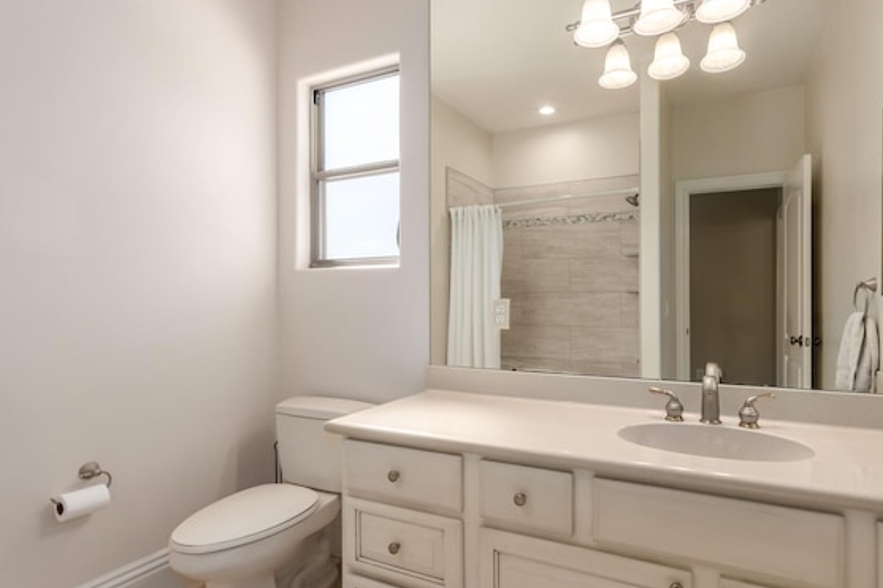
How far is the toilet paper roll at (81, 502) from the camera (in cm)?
150.2
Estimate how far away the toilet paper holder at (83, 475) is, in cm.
158.3
